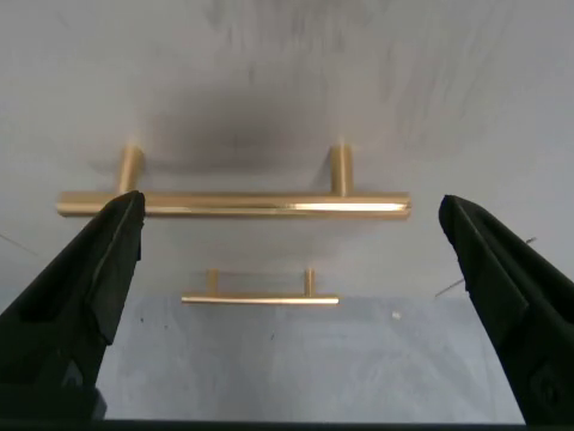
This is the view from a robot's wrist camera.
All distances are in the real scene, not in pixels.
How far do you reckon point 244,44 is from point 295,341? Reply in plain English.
Roughly 48.8 cm in a straight line.

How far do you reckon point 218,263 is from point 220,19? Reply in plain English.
Roughly 26.0 cm in a straight line.

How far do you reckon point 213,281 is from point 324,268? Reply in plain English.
Roughly 11.2 cm in a straight line.

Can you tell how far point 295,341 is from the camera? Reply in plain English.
Maybe 56.1 cm.

